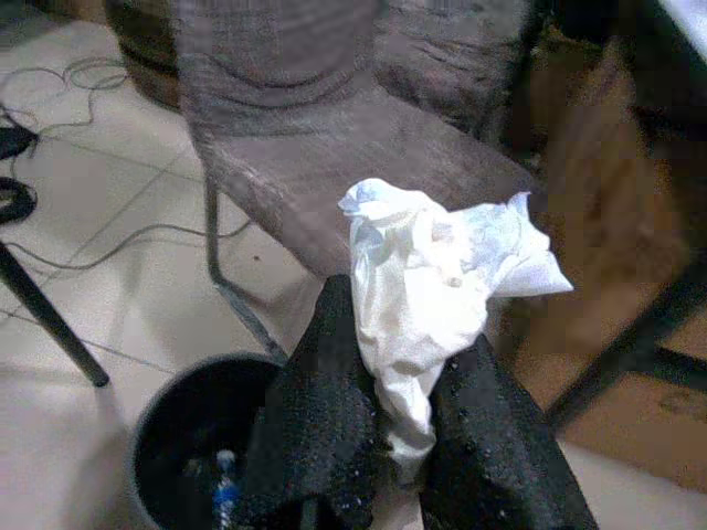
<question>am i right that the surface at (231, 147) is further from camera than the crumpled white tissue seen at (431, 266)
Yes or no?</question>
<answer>Yes.</answer>
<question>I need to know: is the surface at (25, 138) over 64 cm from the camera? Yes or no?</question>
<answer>Yes.</answer>
